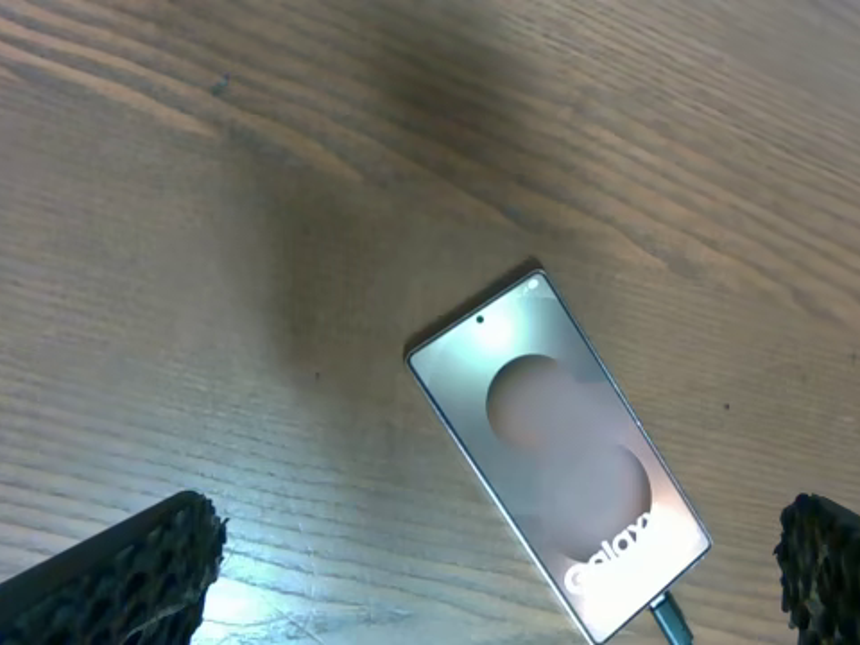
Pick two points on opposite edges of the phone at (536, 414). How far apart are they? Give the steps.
True span ~ 16.1 cm
Edge pixels: (469, 311), (656, 597)
Apparent span = sqrt((656 - 469)**2 + (597 - 311)**2) = 342 px
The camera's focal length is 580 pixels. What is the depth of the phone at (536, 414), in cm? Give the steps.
Distance = focal length * true span / apparent span = 580 * 16.1 / 342 = 27.3 cm
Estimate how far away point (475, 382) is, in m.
0.260
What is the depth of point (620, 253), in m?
0.298
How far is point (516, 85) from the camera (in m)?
0.291
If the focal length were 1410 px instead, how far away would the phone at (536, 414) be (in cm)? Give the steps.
Distance = focal length * true span / apparent span = 1410 * 16.1 / 342 = 66.4 cm
